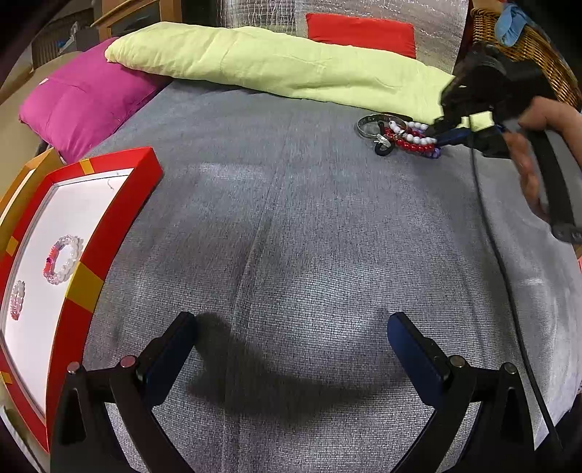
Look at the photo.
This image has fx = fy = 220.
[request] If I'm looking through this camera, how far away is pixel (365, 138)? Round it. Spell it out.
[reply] Twenty-three centimetres
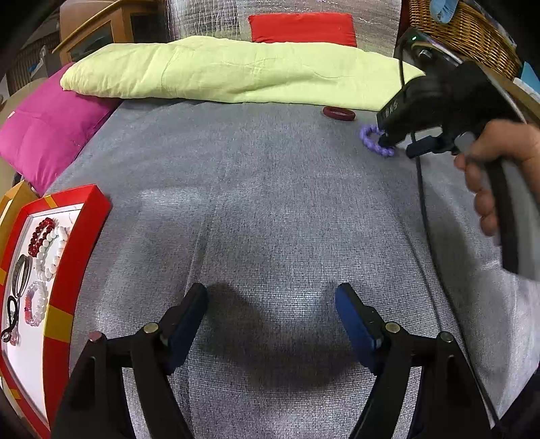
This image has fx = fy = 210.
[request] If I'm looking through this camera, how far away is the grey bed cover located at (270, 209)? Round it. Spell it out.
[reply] Sixteen centimetres
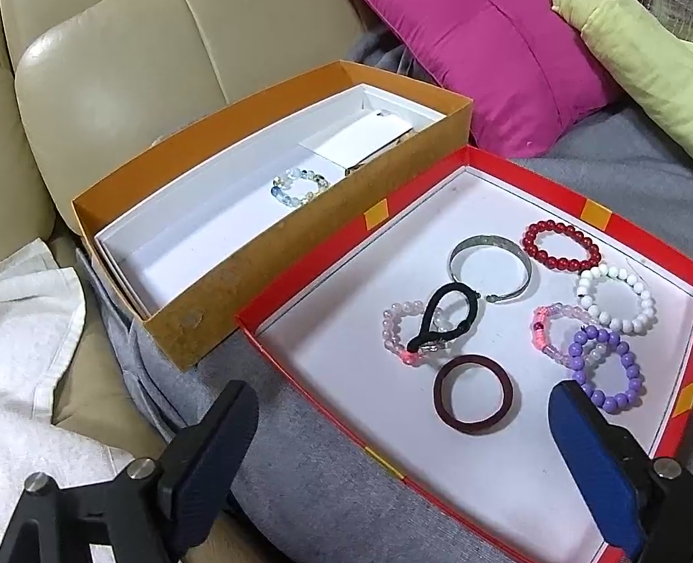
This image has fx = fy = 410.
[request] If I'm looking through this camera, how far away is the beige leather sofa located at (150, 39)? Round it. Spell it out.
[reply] Thirty-seven centimetres
